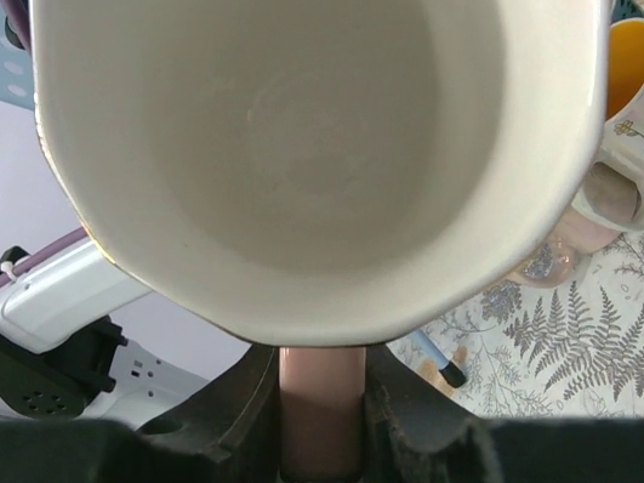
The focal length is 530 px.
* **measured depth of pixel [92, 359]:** 0.446 m
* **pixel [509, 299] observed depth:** 0.530 m
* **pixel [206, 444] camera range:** 0.061 m
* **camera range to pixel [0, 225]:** 0.714 m
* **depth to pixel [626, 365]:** 0.392 m
